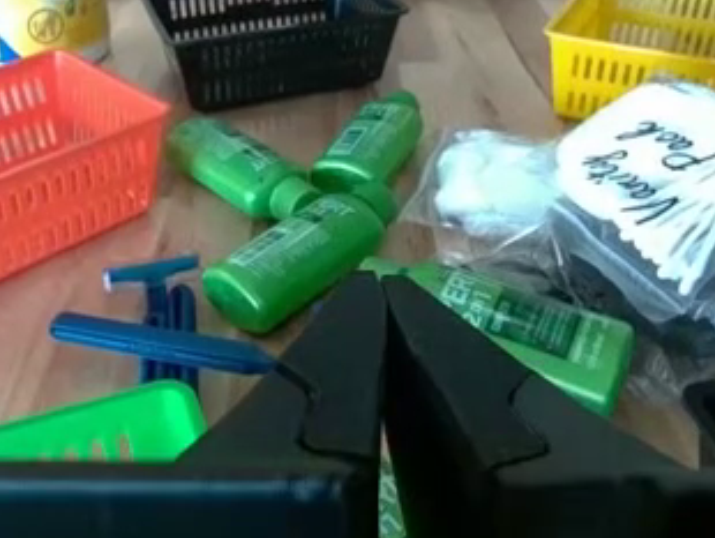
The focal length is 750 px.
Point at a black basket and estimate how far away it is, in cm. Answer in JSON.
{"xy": [275, 35], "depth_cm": 45.7}
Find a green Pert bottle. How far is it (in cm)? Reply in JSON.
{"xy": [568, 342], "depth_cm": 26.0}
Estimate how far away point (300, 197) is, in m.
0.356
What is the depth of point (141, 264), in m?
0.324
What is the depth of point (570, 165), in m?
0.328
